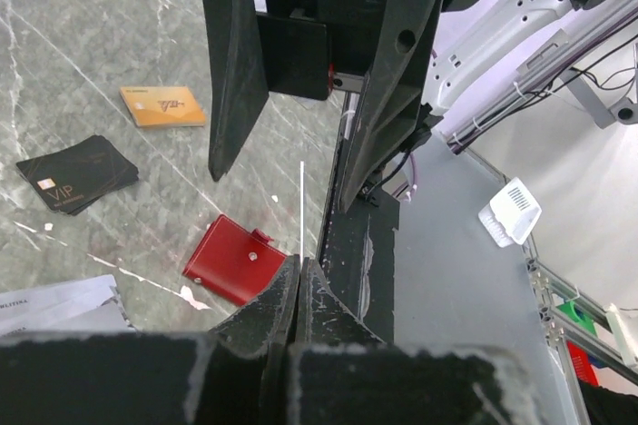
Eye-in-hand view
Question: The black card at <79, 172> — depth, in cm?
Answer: Approximately 35.8 cm.

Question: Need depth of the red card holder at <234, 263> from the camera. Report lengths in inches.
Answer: Approximately 15.5 in.

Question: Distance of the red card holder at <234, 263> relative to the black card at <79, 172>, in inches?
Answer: Approximately 6.5 in.

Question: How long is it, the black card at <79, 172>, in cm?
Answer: Approximately 8.5 cm.

